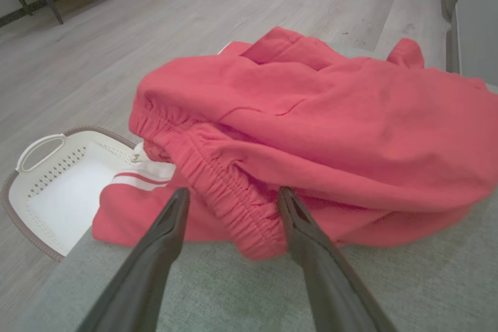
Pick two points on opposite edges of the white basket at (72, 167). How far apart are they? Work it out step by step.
Real span ≈ 26.0 cm
Edge pixels: (22, 232), (103, 129)
Span in the image = √((103 - 22)² + (232 - 129)²) = 131 px
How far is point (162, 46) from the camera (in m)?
1.04
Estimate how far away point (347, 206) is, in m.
0.12
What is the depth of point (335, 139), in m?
0.11
